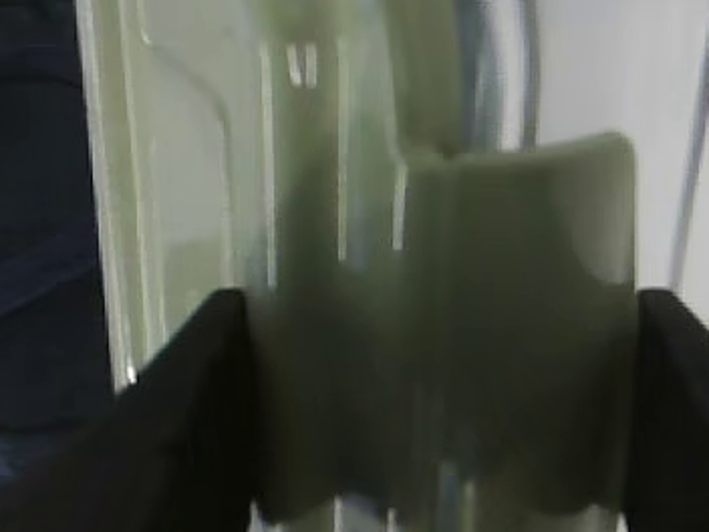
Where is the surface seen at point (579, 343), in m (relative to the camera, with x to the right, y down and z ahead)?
(0.022, 0.008, 0.098)

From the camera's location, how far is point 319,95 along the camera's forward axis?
3.58 inches

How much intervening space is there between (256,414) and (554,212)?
42 millimetres

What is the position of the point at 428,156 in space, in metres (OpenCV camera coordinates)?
(0.006, -0.010, 0.085)

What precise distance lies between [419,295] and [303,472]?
0.029 metres

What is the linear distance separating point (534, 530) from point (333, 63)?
0.052 meters

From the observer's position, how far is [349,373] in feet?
0.324

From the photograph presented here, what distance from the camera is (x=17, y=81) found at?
41.4 cm

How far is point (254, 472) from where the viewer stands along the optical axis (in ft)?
0.375

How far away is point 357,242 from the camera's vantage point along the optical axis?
0.093m

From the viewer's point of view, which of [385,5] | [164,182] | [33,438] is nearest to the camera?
[385,5]

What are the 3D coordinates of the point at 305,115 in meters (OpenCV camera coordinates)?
(-0.005, -0.014, 0.093)

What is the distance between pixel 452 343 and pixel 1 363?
0.310 m

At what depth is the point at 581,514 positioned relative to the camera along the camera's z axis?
107 millimetres

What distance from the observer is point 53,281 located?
38.1cm

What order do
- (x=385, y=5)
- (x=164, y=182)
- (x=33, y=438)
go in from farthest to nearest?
(x=33, y=438), (x=164, y=182), (x=385, y=5)

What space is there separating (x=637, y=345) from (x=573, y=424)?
0.038ft

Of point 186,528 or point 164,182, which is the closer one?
point 186,528

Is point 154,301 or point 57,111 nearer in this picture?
point 154,301

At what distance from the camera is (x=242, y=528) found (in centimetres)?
11.1

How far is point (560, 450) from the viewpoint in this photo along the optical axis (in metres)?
0.102

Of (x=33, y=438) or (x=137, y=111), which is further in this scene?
(x=33, y=438)

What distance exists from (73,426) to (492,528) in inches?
11.39
